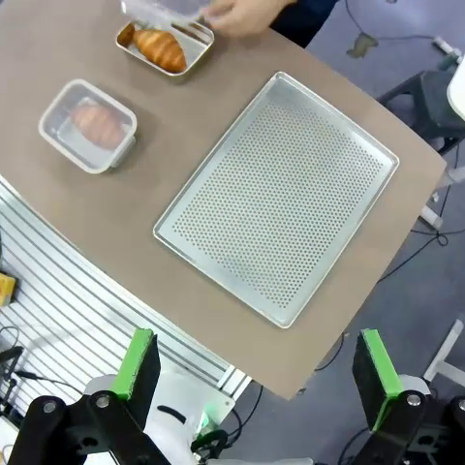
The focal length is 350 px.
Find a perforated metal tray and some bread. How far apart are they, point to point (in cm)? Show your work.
Perforated metal tray: pixel (276, 197), depth ≈ 64.4 cm
Bread: pixel (160, 47), depth ≈ 59.6 cm
Offset in the image plane ≈ 37.1 cm
Depth offset = 64.4 - 59.6 = 4.8 cm
Total distance = sqrt(offset in the image plane^2 + depth offset^2) = sqrt(37.1^2 + 4.8^2) = 37.4 cm
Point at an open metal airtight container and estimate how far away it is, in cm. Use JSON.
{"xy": [188, 46], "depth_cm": 64.3}
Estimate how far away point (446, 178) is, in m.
1.157
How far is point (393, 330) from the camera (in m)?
1.575
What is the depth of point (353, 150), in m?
0.659
